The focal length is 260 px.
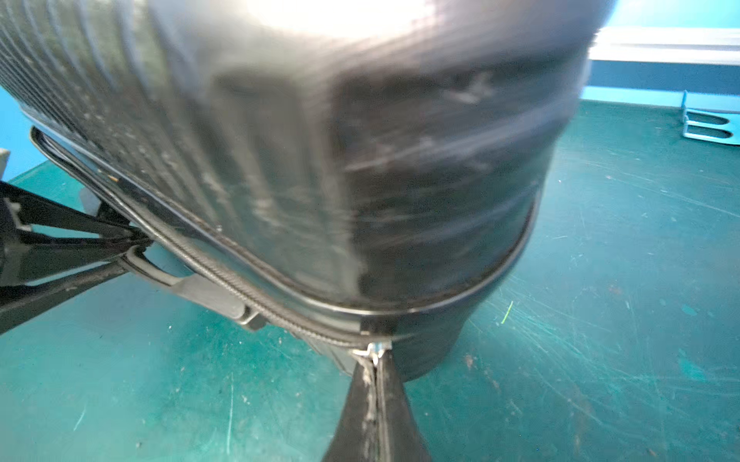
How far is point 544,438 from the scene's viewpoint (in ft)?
0.513

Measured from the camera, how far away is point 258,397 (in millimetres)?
182

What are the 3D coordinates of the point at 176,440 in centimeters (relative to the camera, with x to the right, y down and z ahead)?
(-12.4, 13.1, 17.0)

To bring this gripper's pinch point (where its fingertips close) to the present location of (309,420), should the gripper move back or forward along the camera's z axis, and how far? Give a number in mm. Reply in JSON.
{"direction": "forward", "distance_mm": 77}

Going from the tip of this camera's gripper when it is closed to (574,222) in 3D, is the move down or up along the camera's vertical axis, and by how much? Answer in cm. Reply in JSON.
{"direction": "up", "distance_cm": 5.4}

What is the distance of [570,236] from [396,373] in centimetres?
25.6

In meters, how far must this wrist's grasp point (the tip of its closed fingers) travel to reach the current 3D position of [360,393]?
0.018

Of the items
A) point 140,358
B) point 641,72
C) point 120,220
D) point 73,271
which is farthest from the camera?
point 641,72

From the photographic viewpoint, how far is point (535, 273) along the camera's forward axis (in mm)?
229

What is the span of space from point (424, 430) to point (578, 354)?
0.122 m

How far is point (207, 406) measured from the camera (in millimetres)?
181

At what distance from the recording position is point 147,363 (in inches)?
7.98

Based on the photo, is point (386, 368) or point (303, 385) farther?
point (303, 385)

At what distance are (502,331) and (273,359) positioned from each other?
176mm

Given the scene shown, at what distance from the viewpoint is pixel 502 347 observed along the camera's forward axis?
0.191m

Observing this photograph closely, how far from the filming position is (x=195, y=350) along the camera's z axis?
206 mm

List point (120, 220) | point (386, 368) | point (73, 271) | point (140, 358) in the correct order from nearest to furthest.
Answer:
point (386, 368)
point (73, 271)
point (120, 220)
point (140, 358)

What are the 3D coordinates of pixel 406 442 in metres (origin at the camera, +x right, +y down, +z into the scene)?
(0.010, 0.049, 0.062)

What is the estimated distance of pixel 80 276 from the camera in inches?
6.02

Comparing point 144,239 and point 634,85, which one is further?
point 634,85

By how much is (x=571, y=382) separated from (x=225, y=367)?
0.246m

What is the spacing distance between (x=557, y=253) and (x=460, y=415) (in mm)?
165

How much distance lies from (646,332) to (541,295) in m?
0.068

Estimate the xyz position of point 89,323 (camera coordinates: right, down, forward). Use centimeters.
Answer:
(-24.5, 8.1, 22.8)

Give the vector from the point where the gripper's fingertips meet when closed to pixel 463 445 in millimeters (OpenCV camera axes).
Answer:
(58, 74, 62)

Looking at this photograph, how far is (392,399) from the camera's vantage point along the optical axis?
0.243 ft
